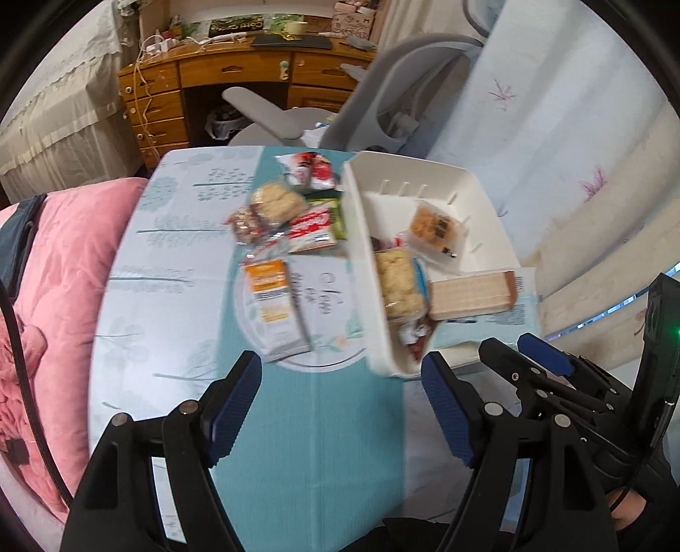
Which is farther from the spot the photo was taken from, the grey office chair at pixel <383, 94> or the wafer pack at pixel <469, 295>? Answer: It's the grey office chair.
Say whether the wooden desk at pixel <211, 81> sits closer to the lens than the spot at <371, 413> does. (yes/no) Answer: No
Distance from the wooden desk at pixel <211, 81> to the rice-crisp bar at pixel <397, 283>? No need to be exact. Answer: It comes to 113cm.
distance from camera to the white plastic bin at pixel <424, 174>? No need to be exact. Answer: Roughly 40cm from the viewpoint.
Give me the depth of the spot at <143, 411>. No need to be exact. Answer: Depth: 23cm.
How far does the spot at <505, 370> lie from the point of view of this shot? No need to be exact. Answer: It's about 14cm away.
